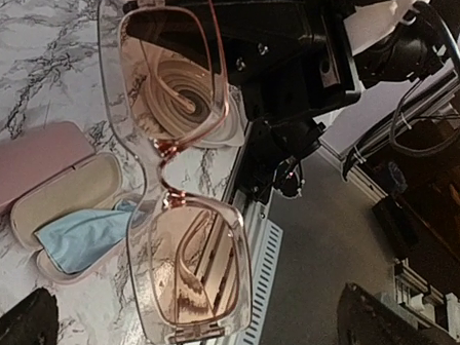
left/right distance from the fingertips to the pink case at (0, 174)
I need it in mm.
Left 209 mm.

What is the Euclidean distance from the gripper fingertips to the light blue cloth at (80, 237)? I need it in mm.
About 296 mm.

What's the approach distance from the fingertips to the pink case? I need it in mm.
About 219 mm.

